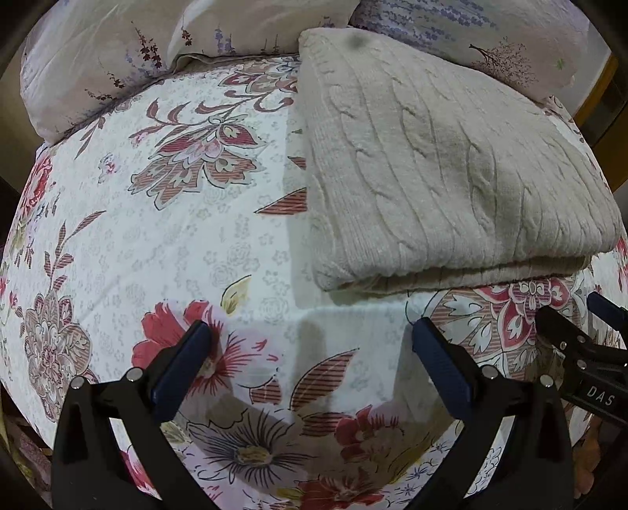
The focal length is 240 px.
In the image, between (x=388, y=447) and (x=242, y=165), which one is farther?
(x=242, y=165)

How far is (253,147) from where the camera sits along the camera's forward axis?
141mm

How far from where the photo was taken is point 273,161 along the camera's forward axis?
0.136 meters

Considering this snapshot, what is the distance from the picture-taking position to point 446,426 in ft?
0.280

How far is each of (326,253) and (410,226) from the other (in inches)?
1.18

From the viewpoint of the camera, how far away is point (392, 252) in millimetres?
73

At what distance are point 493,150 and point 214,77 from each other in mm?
254

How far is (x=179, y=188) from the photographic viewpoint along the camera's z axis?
0.431ft

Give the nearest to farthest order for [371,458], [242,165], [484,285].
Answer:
[371,458] < [484,285] < [242,165]

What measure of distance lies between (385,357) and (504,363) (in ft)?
0.257

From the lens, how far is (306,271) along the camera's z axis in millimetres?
113

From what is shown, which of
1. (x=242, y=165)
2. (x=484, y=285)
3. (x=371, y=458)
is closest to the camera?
(x=371, y=458)

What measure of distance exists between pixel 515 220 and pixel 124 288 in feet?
0.686

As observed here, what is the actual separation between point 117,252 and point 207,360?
0.094m

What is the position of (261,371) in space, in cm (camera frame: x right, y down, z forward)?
(-2.2, 4.9, 9.7)

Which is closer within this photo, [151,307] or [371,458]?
[371,458]

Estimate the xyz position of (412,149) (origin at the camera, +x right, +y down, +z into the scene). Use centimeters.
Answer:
(4.0, -4.4, 8.2)

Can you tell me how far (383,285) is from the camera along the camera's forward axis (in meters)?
0.104

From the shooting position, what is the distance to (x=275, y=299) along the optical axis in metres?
0.108

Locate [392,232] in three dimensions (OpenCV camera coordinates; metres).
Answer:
(0.026, -0.009, 0.075)

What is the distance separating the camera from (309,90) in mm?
100

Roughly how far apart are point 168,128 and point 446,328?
24.6 centimetres
